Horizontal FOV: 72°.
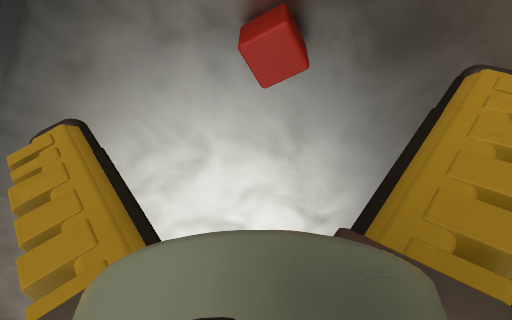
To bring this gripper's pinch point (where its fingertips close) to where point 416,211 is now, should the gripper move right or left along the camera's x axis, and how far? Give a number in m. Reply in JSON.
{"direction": "right", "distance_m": 0.027}

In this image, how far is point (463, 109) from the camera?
0.084 metres

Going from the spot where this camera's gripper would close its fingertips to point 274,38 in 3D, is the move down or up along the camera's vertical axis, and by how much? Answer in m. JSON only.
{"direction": "up", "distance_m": 0.056}

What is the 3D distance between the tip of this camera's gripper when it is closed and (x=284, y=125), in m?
0.152

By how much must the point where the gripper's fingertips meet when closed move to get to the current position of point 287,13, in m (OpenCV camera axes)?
(0.014, -0.072, 0.076)

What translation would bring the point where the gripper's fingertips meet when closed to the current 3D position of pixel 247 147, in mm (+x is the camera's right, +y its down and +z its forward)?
(-10, -1, 166)

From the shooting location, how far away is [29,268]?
7.0cm

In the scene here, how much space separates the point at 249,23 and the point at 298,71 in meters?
0.042

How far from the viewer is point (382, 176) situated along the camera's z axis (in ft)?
0.995

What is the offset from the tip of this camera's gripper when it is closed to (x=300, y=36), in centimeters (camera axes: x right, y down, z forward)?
(2.3, -6.4, 9.0)

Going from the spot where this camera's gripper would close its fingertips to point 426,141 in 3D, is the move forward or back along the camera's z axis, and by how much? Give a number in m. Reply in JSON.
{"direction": "back", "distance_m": 0.037}

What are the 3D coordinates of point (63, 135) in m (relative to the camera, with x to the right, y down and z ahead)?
(-0.058, -0.007, 0.106)

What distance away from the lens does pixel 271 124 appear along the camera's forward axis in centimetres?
26.7

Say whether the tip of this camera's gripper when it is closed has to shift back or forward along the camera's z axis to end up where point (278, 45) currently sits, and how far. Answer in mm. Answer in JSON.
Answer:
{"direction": "forward", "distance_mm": 74}

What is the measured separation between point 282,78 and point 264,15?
38 millimetres

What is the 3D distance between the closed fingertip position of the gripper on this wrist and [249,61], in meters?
0.094

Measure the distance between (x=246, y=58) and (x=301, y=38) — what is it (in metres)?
0.037

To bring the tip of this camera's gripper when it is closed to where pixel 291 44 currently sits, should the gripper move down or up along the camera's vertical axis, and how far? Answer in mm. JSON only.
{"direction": "up", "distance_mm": 54}

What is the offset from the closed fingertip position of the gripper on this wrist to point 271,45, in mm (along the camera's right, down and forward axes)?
(5, -53, 75)

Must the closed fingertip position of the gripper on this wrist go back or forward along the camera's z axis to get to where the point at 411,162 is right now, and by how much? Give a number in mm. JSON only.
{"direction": "back", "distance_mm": 41}
